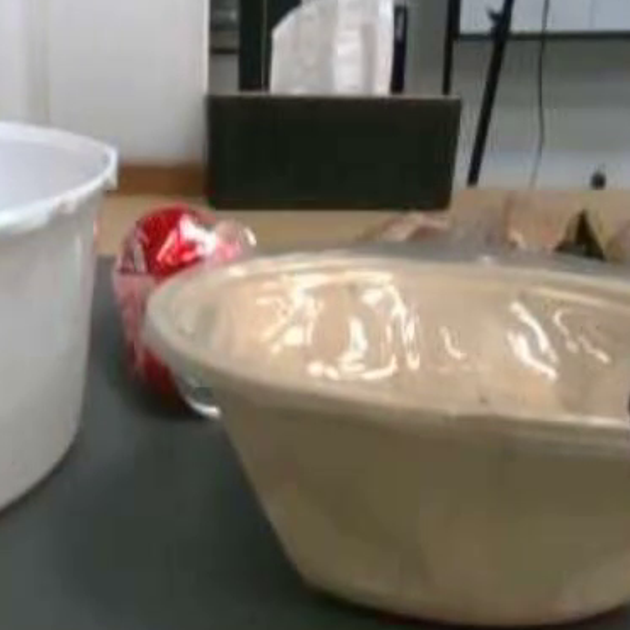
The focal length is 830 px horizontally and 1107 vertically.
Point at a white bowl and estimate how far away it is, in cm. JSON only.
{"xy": [428, 411], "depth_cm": 20.6}
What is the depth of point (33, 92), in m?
0.82
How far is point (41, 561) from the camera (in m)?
0.28
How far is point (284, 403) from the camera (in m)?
0.22
